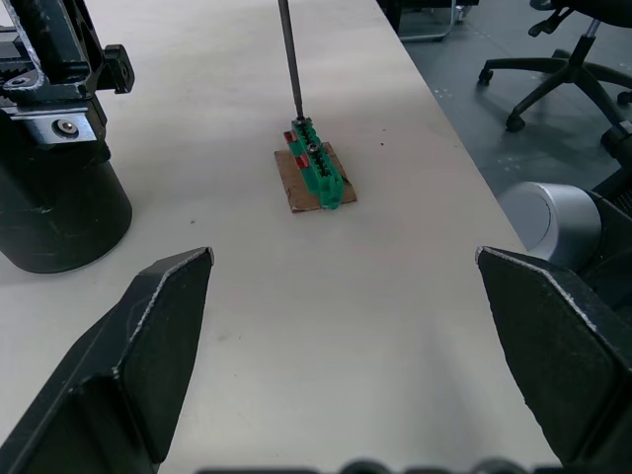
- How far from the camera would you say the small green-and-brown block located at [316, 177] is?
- 16.4 centimeters.
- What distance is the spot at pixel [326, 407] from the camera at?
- 11.0 centimeters.
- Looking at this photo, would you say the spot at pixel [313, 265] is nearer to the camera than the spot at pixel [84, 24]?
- Nope.
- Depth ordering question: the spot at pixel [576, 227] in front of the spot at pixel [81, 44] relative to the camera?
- Nope.
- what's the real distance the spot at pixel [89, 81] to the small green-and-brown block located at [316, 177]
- 8.7 centimeters.
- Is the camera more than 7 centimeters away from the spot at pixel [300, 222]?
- Yep.
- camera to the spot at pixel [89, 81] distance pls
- 10.6 centimeters.
